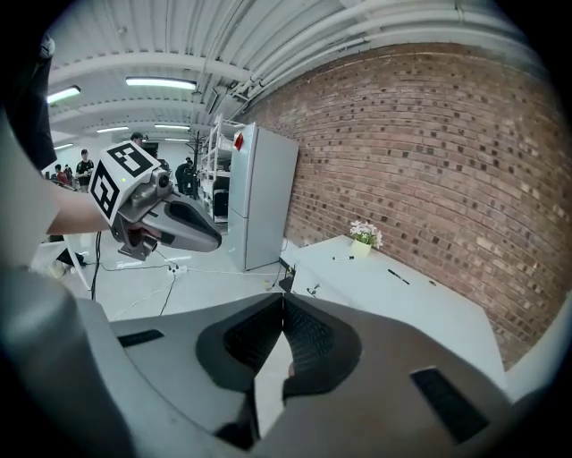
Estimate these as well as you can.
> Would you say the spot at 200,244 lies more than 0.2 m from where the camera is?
no
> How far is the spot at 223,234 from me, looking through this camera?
2.35 m
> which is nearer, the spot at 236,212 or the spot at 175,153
the spot at 236,212
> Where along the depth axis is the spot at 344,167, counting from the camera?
1.07 m
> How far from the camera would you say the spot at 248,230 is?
1.38 m
